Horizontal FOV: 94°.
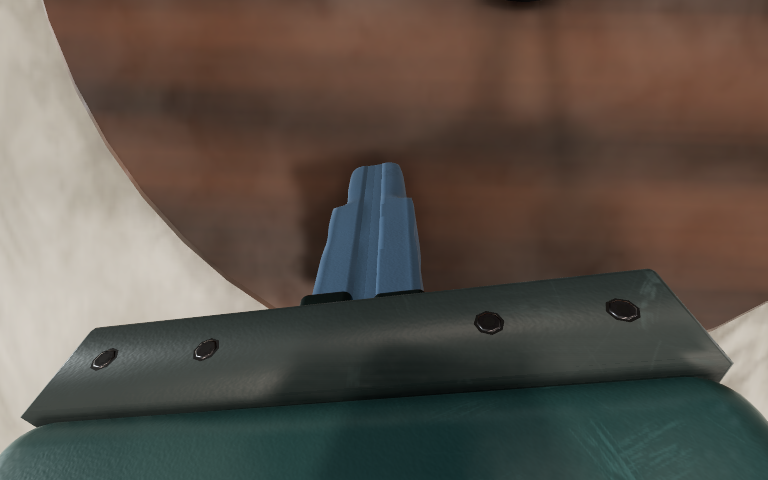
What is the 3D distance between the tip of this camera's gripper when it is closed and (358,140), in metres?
0.022

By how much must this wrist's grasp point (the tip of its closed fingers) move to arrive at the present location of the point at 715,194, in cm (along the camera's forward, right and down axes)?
(0.0, 14.2, 0.4)

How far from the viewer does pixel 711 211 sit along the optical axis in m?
0.153

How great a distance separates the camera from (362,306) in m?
0.067

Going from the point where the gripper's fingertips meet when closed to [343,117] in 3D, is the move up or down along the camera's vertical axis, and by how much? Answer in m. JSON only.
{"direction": "up", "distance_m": 0.029}

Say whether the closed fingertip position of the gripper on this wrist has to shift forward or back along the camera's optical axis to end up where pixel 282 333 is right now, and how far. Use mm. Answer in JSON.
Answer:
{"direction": "back", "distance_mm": 86}

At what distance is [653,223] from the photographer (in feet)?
0.506

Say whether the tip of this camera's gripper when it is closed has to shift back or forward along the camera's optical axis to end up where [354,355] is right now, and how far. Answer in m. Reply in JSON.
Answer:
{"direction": "back", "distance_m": 0.092}

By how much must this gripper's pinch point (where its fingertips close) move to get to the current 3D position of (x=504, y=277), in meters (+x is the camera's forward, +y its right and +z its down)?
(0.009, 0.056, 0.040)

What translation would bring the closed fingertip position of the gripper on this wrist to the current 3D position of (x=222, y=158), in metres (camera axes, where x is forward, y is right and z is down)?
(0.005, -0.069, -0.013)

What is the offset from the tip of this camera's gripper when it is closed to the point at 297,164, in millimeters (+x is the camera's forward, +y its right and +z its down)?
(5, -36, -10)

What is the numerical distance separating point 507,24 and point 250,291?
0.519 ft

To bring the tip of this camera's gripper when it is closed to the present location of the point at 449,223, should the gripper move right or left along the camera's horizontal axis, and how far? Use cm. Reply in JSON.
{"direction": "right", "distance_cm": 3.0}

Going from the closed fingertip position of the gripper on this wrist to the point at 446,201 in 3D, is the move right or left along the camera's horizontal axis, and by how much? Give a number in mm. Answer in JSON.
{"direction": "right", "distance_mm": 29}

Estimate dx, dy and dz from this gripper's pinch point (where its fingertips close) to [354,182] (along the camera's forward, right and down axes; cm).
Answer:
(-1.6, -0.9, 0.1)

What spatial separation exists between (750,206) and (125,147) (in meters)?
0.269

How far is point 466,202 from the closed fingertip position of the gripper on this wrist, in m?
0.038

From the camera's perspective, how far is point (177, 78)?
152mm

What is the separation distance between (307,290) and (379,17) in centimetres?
11.9

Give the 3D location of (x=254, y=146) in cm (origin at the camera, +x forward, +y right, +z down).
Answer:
(15.5, -5.6, -4.0)
